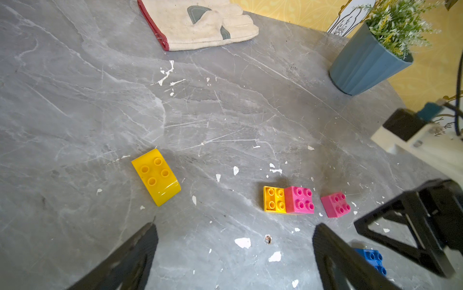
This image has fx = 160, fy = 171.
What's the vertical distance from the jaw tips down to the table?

~12.5 centimeters

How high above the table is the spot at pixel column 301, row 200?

~3.9 centimeters

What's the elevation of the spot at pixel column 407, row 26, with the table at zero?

~15.8 centimeters

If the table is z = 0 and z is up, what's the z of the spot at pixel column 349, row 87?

~2.2 centimeters

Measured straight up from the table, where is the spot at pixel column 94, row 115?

~0.0 centimeters

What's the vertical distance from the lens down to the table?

~22.7 centimeters

